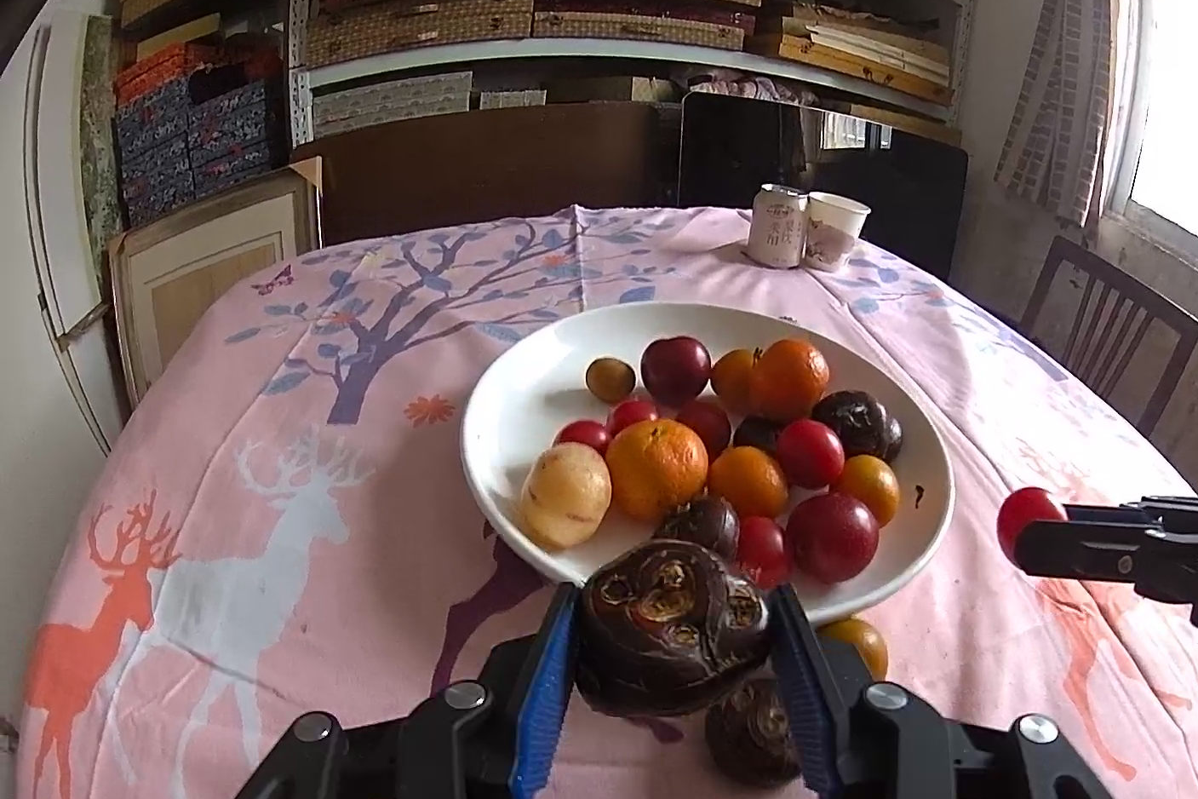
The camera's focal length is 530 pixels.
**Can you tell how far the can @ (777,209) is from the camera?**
519 millimetres.

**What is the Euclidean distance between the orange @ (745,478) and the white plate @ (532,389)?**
141 millimetres.

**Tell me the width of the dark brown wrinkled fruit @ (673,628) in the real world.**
39 millimetres.

